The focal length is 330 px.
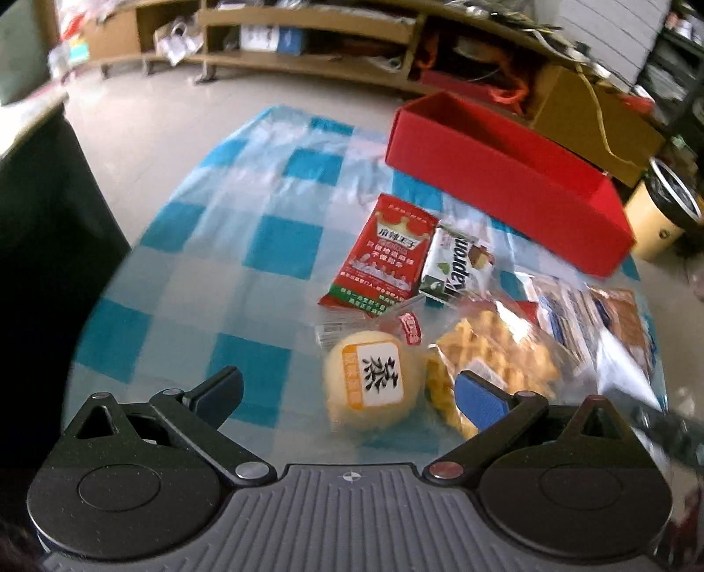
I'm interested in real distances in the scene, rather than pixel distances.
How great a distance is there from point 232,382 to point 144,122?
43.03 inches

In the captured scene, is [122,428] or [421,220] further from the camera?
[421,220]

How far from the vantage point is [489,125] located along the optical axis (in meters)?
0.394

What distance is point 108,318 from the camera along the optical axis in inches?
8.11

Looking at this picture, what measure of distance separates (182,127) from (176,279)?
80.9 cm

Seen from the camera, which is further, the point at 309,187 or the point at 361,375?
the point at 309,187

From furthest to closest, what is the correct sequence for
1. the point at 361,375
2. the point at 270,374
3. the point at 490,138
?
the point at 490,138 → the point at 270,374 → the point at 361,375

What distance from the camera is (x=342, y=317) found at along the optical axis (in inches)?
9.54

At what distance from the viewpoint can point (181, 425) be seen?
7.3 cm

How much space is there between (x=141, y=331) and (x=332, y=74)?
920 millimetres

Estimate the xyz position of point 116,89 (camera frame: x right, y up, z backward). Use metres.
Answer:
(-1.020, 0.905, -0.937)

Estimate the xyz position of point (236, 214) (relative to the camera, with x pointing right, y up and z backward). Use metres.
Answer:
(-0.103, 0.073, -0.277)

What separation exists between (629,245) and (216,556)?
383 millimetres

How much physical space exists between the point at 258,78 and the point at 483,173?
104.3 centimetres

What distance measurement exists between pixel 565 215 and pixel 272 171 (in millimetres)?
299

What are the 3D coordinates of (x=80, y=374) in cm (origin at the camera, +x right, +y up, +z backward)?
(-20.2, -5.8, -17.9)

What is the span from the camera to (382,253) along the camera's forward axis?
26.5 centimetres

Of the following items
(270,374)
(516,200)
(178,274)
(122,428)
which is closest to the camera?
(122,428)

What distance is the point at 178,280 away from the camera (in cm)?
23.7

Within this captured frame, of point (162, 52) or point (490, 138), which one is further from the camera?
point (162, 52)

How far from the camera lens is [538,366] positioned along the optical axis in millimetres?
172

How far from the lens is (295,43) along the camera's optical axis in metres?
0.804

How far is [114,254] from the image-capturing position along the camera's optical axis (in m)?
0.265
